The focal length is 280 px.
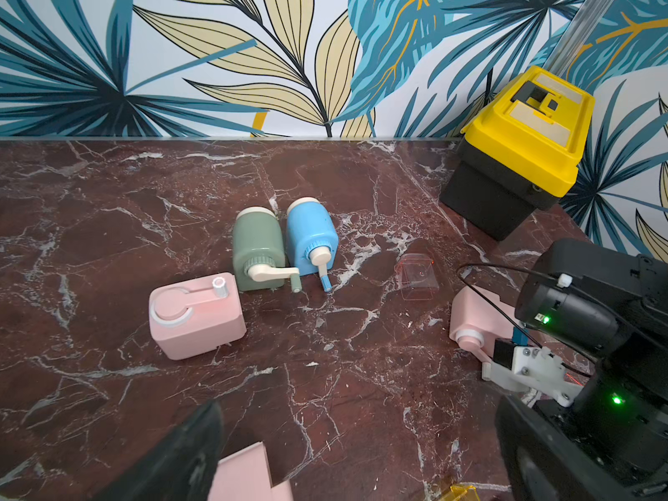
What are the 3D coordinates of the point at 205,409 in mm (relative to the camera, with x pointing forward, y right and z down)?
(91, -39, 46)

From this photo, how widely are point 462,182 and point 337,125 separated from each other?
0.968ft

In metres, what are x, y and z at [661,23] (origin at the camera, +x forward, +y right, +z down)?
(0.457, 0.606, -0.394)

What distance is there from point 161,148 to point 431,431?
56.4 cm

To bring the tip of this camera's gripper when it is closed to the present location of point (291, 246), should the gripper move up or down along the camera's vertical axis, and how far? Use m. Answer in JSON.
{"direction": "up", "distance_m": 0.054}

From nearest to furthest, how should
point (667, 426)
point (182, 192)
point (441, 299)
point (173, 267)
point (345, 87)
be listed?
point (667, 426) < point (173, 267) < point (441, 299) < point (182, 192) < point (345, 87)

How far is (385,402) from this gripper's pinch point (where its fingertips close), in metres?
0.27

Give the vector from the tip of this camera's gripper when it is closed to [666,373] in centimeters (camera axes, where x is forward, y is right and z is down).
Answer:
(6.5, 20.4, 2.5)

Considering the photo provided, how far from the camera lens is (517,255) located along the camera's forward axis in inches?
19.55

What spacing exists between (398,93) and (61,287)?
0.63 meters

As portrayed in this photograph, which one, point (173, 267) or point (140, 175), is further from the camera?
point (140, 175)

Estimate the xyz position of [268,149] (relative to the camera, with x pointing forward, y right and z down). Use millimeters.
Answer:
(544, -120, -179)

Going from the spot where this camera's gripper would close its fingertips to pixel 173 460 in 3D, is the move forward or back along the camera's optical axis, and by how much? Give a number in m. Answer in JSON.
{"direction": "back", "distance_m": 0.020}

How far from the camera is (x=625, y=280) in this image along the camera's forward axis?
16.4 centimetres

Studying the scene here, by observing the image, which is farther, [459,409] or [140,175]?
[140,175]

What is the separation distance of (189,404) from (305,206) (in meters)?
0.24

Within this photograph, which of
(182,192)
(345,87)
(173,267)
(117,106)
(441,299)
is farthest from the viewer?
(345,87)

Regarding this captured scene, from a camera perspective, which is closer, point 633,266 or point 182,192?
point 633,266

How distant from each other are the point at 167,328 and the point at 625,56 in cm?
89.3

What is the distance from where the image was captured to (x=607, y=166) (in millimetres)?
559

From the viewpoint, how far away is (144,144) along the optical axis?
1.629ft

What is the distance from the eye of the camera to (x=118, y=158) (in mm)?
471

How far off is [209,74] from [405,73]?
37.1 cm

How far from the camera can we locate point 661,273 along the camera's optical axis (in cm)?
16.7

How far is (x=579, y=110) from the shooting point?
0.48 m

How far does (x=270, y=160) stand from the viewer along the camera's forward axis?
0.53 metres

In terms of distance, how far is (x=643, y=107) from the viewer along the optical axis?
1.616 ft
